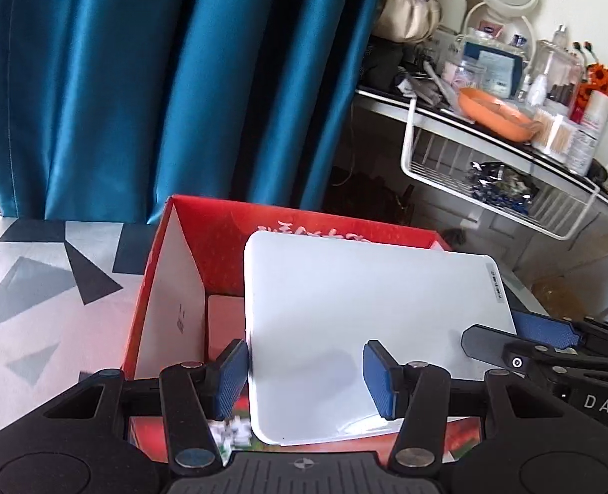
Q: Depth difference? the point at (x=424, y=11) vs. the red strawberry carton near (x=172, y=302). Use cm.
A: 20.8 cm
Q: Report the depth value at the patterned counter near (x=12, y=302). Use cm.
A: 32.6 cm
Q: whether the point at (x=280, y=56) is farther from the viewer than the white flat case near (x=362, y=312)
Yes or no?
A: Yes
Q: How much more distant than the point at (x=74, y=199) is the point at (x=462, y=201) (cm)?
A: 66.6 cm
Q: Is it the point at (x=308, y=158) or the point at (x=31, y=95) that's farther from the camera?
A: The point at (x=308, y=158)
